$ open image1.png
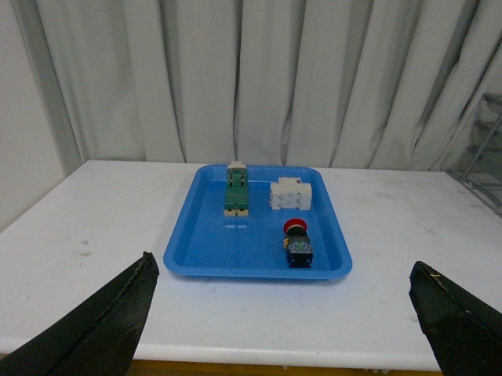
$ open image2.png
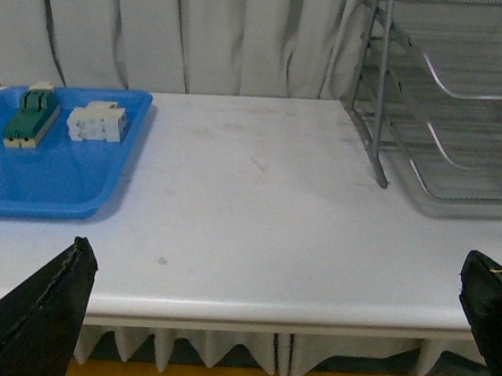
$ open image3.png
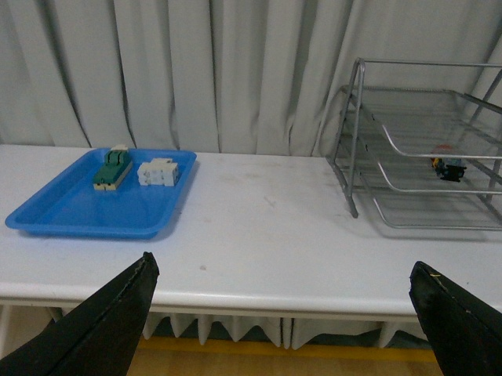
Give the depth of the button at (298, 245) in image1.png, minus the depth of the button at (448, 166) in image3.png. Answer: -21.4 cm
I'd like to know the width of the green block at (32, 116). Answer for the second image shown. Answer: 4.9 cm
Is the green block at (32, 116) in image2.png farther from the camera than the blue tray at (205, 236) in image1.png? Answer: yes
